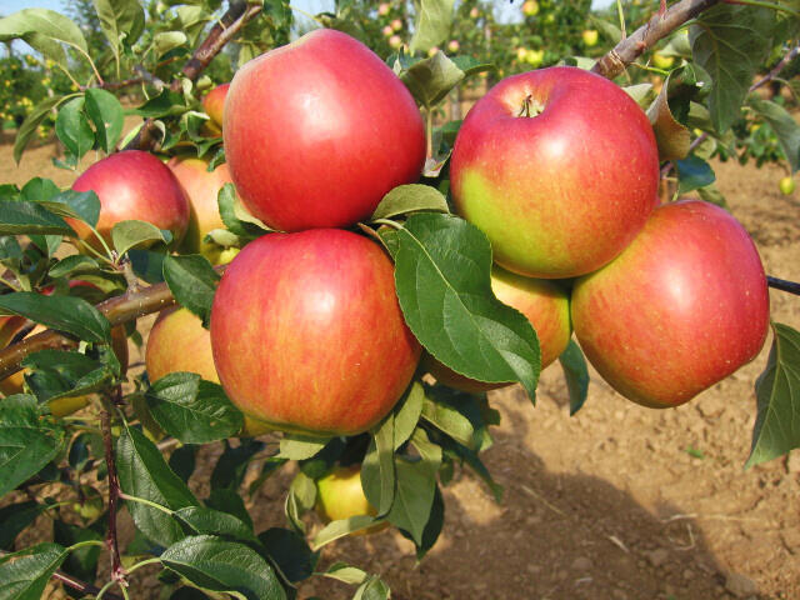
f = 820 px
Tell me if the apple at pixel (555, 171) is wider than 20cm. Answer yes or no.
no
how long is the thing, the green leaf at pixel (461, 303)
Use centimeters.
Taking its longest dimension, the green leaf at pixel (461, 303) measures about 7.9cm.
Estimate the distance between the camera and the apple at pixel (555, 171). Use centimeters.
The depth of the apple at pixel (555, 171) is 30.7cm.
